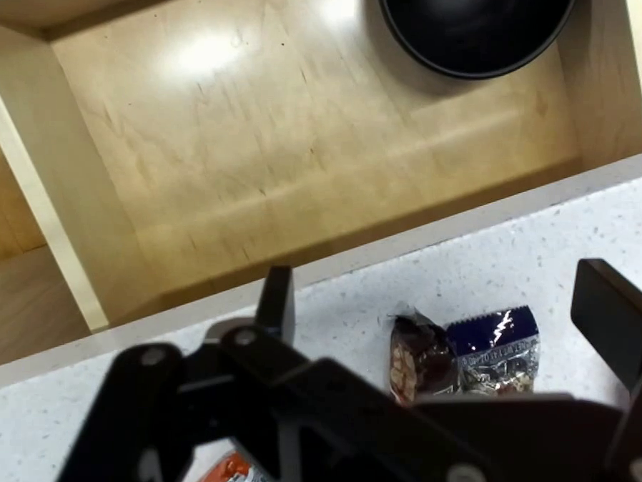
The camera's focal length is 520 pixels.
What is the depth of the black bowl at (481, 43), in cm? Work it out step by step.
Physical size ≈ 10.6 cm
Edge pixels: (388, 26), (563, 26)
Apparent size = 563 − 388 = 175 px
Depth = focal length × physical size / apparent size = 520 × 10.6 / 175 = 31.5 cm
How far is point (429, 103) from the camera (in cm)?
38.3
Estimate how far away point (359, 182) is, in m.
0.40
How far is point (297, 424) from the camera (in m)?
0.09
